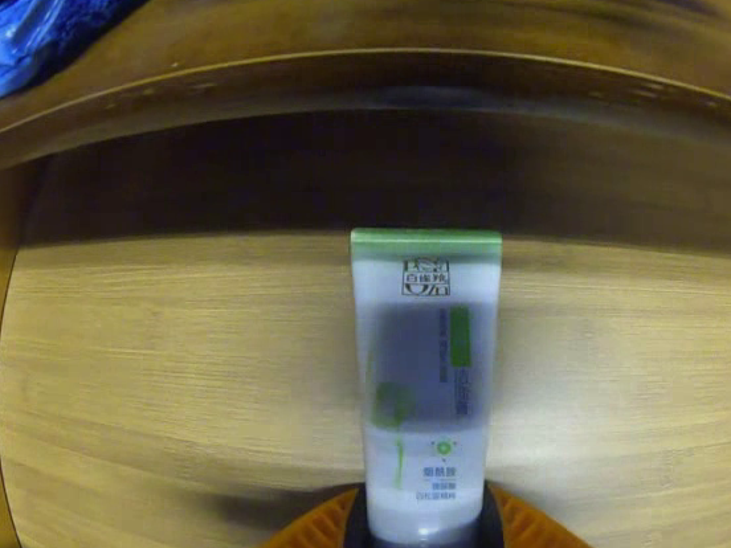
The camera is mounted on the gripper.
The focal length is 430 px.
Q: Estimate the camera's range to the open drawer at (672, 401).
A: It's roughly 11.9 cm from the lens.
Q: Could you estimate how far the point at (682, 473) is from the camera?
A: It's 11.2 cm away.
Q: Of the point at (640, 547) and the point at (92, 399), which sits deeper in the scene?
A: Farther: the point at (92, 399)
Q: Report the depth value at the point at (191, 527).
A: 13.6 cm or so.
